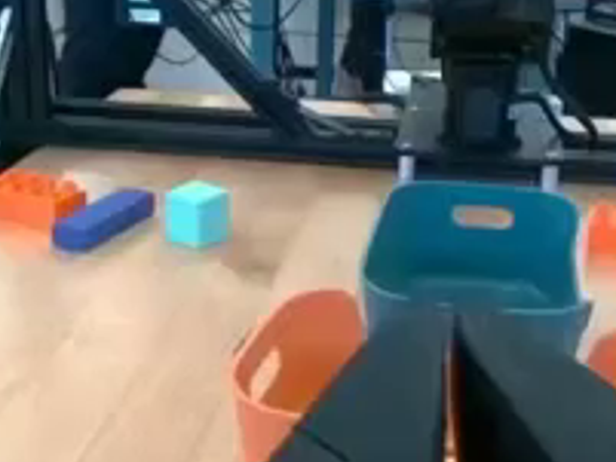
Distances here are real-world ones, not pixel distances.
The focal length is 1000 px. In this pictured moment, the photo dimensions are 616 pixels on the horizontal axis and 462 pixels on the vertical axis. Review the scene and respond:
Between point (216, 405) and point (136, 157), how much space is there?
14.05 inches

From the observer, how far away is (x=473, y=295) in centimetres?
53.9

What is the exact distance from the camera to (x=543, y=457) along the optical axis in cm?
7.3

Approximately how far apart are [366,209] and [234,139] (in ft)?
0.470

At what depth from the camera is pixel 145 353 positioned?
48.8cm

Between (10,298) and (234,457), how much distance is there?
7.53 inches

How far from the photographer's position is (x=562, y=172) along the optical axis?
0.729m

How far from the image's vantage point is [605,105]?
2.610 m

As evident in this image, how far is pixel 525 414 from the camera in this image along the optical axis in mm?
79

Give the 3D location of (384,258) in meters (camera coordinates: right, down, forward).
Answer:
(0.042, 0.014, 0.525)

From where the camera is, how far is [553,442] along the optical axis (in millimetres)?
74

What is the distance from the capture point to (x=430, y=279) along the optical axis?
1.811 feet

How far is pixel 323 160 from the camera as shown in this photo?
75.5 centimetres

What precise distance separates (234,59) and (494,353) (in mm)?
671

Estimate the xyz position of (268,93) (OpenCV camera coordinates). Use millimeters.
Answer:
(-29, -106, 751)

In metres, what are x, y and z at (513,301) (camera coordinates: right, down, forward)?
(0.112, 0.038, 0.533)
